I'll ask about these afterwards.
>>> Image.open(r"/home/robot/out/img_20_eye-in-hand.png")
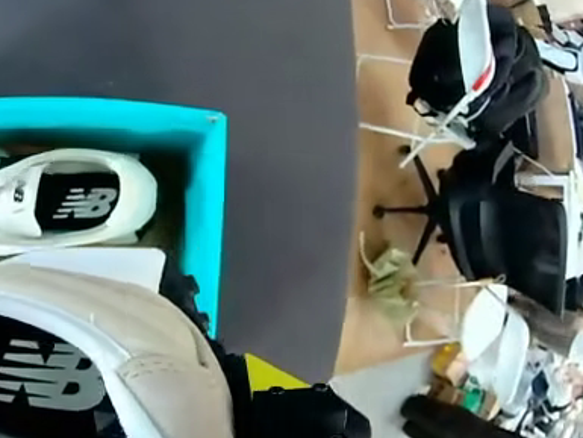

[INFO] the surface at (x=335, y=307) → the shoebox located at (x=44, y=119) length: 408 mm
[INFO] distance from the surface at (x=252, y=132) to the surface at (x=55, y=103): 236 mm
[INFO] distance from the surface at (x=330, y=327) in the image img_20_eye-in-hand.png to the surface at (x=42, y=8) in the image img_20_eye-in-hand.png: 572 mm
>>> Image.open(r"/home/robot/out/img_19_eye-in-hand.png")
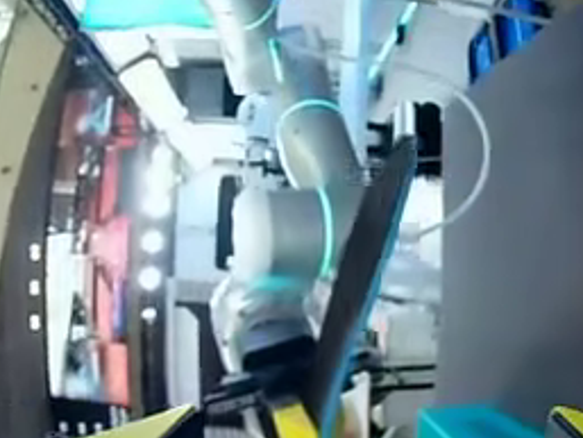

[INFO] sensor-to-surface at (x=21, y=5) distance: 4653 mm
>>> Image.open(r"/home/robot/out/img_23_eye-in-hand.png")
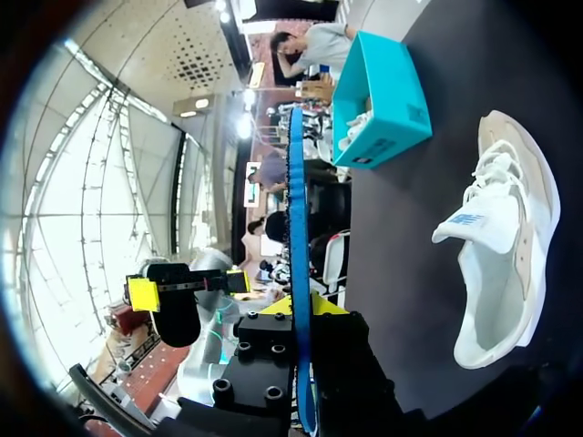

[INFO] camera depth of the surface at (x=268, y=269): 3210 mm
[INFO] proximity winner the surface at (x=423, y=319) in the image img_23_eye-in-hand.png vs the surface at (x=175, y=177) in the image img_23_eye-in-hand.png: the surface at (x=423, y=319) in the image img_23_eye-in-hand.png
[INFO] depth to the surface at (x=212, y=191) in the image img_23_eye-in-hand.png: 6379 mm
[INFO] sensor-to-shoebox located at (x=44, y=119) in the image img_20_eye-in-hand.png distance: 175 mm
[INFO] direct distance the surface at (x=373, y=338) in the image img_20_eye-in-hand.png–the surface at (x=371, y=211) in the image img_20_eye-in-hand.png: 634 mm
